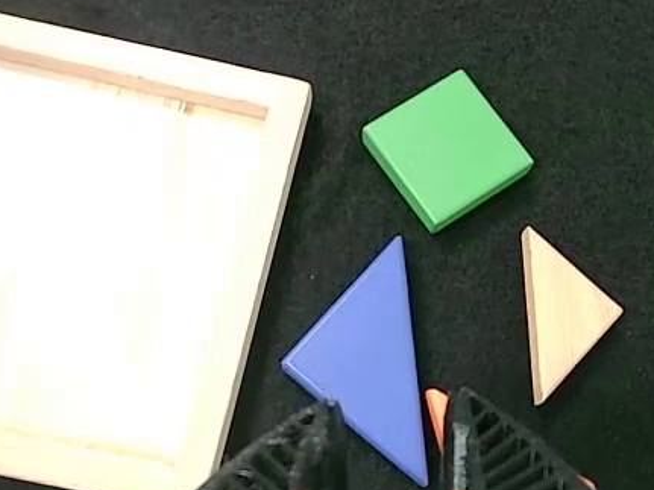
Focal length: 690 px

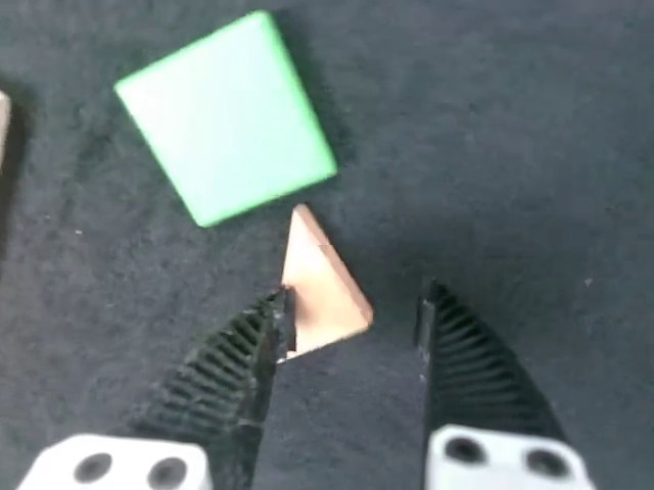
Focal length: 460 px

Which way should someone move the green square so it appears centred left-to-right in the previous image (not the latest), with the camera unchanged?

left

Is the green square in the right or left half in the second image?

left

